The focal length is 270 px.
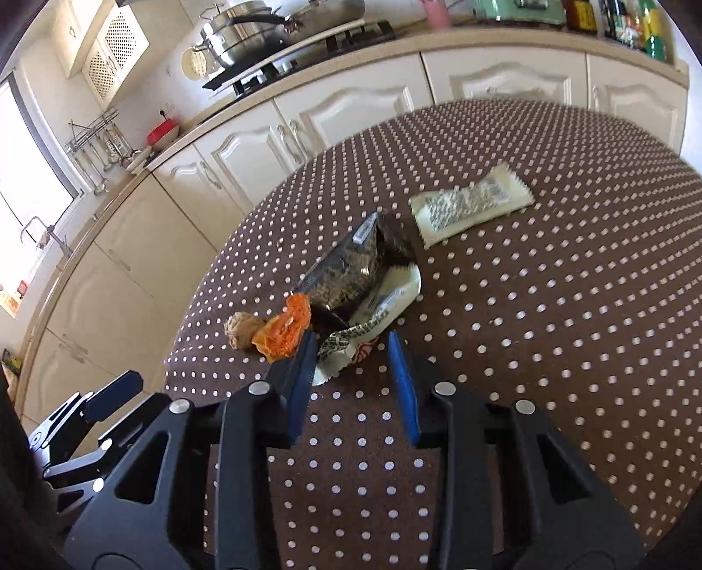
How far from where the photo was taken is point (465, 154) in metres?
0.209

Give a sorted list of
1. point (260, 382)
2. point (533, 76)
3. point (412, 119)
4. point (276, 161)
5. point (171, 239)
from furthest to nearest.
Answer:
point (171, 239)
point (276, 161)
point (533, 76)
point (412, 119)
point (260, 382)

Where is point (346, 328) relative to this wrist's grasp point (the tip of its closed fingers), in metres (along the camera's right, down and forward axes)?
(-0.005, -0.006, 0.010)

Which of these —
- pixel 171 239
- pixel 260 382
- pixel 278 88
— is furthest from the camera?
pixel 171 239

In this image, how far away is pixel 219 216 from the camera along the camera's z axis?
3.709 ft

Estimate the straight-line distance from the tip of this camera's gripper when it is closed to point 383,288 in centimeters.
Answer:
3.7

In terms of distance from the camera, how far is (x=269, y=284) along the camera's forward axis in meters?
0.191

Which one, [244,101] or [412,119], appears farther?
[244,101]

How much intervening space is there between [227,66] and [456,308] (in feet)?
3.773

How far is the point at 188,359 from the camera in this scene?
170 mm

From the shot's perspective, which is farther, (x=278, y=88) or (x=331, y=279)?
(x=278, y=88)

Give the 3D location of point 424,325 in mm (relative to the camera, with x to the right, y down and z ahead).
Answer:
(36, 28, 131)

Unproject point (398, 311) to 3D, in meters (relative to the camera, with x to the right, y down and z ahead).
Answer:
(0.023, 0.021, 0.138)

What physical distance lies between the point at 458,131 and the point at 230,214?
3.559ft

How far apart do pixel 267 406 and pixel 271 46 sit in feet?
3.655

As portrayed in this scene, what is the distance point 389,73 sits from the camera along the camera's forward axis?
50.3 centimetres

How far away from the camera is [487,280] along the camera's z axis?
0.133 metres

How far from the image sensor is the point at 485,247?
0.146 meters

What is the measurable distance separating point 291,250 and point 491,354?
0.157 metres

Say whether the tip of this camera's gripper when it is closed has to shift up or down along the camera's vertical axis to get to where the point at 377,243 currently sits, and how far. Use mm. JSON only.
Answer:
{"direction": "up", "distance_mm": 53}

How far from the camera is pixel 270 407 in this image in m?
0.070

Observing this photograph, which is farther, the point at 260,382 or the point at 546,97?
the point at 546,97

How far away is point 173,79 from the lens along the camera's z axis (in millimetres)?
1062

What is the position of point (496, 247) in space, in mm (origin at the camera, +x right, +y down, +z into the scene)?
(83, -14, 143)

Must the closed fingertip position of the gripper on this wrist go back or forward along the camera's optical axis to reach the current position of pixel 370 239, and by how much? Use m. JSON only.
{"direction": "forward", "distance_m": 0.030}

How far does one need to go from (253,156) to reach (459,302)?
87.5 centimetres

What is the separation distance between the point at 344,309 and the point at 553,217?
0.478 ft
